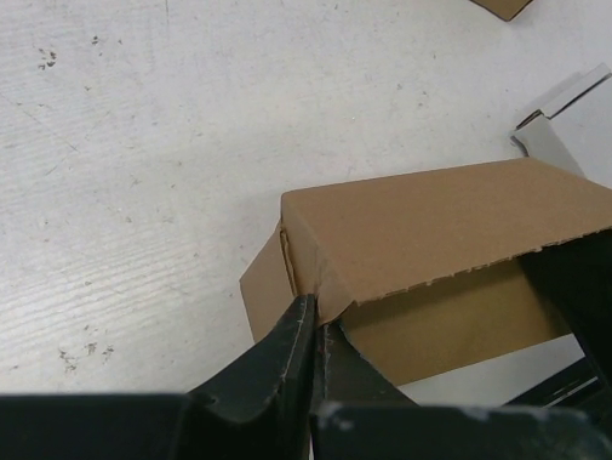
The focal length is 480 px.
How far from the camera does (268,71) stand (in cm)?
28.5

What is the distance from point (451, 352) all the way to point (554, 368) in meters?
0.162

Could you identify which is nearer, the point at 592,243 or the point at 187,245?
the point at 592,243

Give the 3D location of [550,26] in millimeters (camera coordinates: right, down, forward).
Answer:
(185, -154, 356)

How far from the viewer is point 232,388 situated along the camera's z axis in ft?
0.259

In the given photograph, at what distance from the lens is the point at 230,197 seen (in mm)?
261

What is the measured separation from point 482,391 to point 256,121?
0.671 ft

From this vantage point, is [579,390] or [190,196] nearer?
[190,196]

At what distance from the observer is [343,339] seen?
10.8cm

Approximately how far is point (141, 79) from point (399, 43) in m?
0.163

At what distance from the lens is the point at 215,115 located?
0.270 metres

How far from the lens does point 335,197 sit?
0.159 meters

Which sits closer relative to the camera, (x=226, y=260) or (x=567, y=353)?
(x=226, y=260)

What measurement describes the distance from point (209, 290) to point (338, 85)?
0.146m

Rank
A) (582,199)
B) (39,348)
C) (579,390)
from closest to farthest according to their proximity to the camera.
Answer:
(582,199), (39,348), (579,390)

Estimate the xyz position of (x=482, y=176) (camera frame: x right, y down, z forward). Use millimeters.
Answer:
(64, -19, 171)

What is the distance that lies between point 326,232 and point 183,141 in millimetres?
149

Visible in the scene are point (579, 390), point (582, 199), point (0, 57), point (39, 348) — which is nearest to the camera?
point (582, 199)

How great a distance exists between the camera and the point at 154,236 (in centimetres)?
24.6

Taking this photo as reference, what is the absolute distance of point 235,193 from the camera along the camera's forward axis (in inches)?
10.31

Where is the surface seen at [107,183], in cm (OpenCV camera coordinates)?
(-10.0, -2.3, 24.6)

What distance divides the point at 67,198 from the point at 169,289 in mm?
66

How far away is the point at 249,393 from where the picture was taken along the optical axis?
0.077 m
